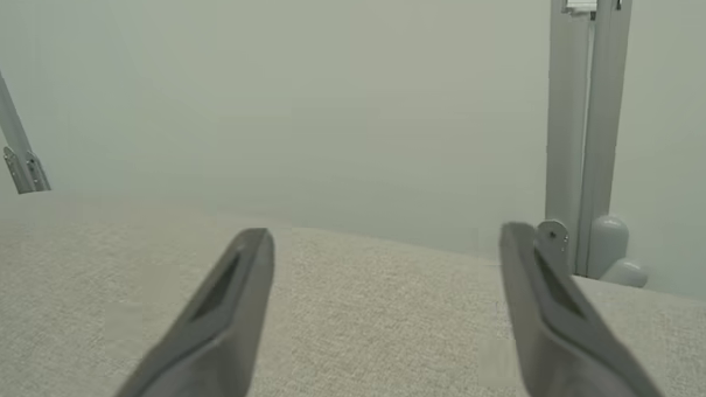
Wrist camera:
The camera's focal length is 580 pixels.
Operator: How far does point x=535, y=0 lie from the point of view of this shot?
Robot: 56 centimeters
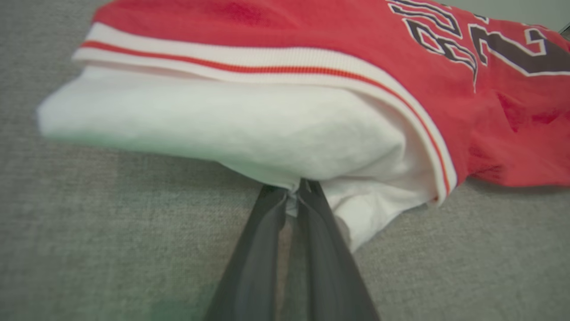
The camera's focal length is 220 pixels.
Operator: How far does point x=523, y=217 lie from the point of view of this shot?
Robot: 11 centimeters
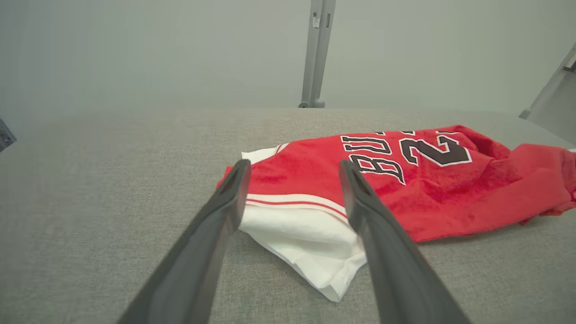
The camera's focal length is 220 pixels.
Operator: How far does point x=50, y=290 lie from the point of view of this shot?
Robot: 16 centimeters
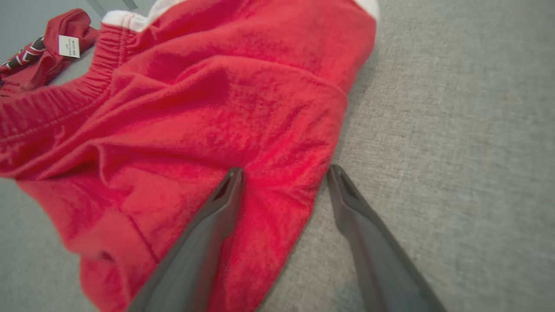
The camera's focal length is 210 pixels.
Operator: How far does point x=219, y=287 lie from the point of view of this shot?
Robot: 8 centimeters
